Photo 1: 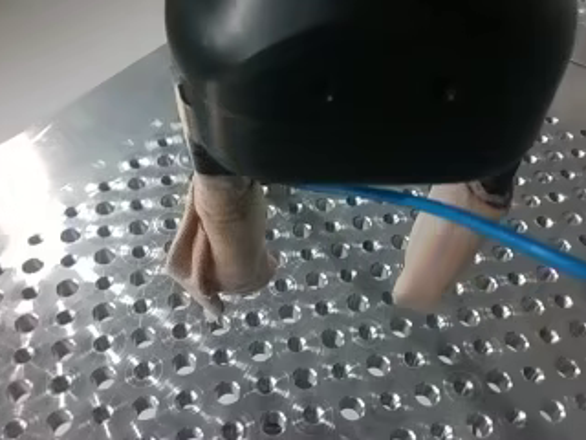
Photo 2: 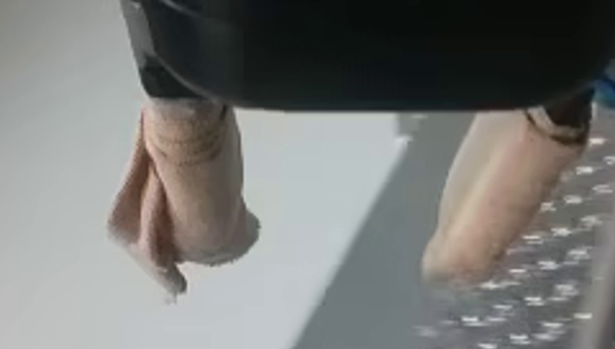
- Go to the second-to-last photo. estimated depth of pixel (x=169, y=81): 32.4 cm.
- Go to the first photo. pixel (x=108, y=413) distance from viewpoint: 19.3 cm.
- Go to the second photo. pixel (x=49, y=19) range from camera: 178.3 cm.
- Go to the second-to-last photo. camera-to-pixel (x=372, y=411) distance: 19.5 cm.
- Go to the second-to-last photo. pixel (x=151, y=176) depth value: 27.1 cm.
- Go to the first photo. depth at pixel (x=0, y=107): 30.4 cm.
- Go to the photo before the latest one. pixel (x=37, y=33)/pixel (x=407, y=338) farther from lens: Pixel (x=37, y=33).
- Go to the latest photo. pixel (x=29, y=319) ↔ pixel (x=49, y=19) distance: 80.7 cm.
